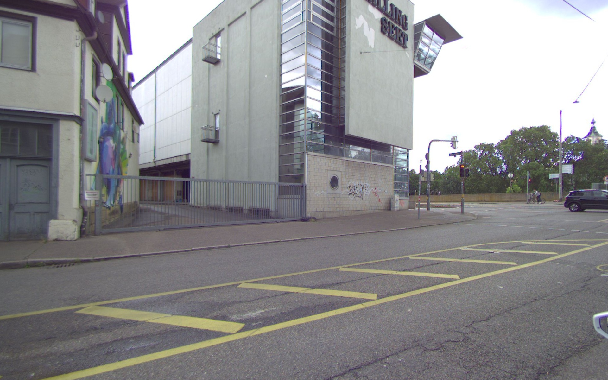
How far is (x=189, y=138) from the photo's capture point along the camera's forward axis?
27540mm

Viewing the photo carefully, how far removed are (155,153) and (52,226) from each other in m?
31.1

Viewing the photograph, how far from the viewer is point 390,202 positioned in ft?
76.9

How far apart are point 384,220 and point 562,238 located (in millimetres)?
7491

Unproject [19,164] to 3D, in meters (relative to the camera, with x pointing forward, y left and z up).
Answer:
(9.17, 8.43, 0.80)

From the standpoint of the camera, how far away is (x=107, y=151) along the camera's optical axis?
14172mm

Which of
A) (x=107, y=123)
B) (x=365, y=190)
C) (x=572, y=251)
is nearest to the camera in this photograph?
(x=572, y=251)

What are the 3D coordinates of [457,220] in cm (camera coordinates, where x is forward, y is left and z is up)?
(1553, -754, -137)

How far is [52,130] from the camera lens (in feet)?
30.5

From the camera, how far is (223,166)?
23400 millimetres

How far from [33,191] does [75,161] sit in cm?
138

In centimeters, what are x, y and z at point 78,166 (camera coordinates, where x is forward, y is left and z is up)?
(999, 730, 79)

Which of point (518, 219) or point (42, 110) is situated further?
point (518, 219)

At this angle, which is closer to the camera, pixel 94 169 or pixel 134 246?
pixel 134 246

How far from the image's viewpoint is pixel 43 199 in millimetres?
9399

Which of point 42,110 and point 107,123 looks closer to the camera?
point 42,110

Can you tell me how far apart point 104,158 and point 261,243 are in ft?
30.1

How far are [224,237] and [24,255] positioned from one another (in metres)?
4.85

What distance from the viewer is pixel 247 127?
21265 mm

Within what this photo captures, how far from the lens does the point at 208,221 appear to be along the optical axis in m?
13.3

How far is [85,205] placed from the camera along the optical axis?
10.6m

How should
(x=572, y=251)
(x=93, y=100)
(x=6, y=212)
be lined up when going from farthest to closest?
(x=93, y=100), (x=6, y=212), (x=572, y=251)

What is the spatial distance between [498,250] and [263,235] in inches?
277
